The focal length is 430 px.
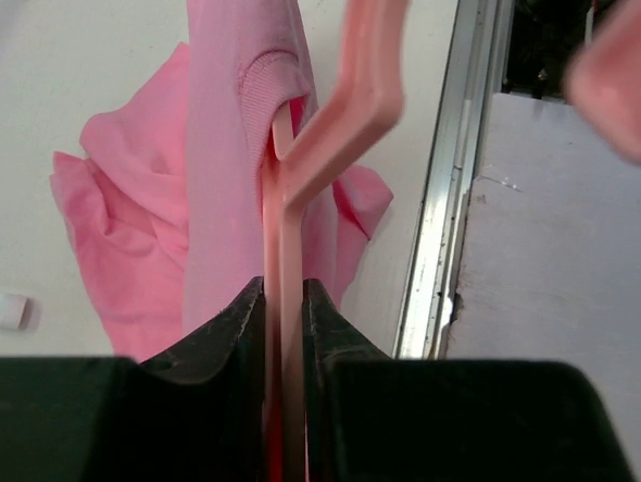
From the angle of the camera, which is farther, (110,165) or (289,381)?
(110,165)

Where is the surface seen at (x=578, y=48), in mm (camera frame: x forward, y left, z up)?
(425, -253, 189)

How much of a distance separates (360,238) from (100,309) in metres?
0.24

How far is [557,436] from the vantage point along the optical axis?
3.1 cm

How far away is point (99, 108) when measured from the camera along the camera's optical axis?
17.31 inches

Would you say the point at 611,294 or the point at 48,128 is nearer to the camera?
the point at 611,294

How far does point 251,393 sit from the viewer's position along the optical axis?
0.322 ft

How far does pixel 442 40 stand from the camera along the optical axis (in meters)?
0.44

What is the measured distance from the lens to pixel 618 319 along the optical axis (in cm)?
36.4

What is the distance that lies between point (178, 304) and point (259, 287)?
10.71 inches

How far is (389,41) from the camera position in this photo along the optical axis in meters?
0.08

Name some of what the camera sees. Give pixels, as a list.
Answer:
- pink hanger (344, 116)
- curved hook (621, 79)

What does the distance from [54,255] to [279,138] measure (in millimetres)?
372

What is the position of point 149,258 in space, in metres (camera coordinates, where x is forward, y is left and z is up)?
(0.391, 0.160, -0.016)

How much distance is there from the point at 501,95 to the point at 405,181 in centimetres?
13.0

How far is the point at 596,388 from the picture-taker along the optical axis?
35.1 centimetres

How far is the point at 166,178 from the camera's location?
0.37 m

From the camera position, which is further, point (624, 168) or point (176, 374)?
point (624, 168)
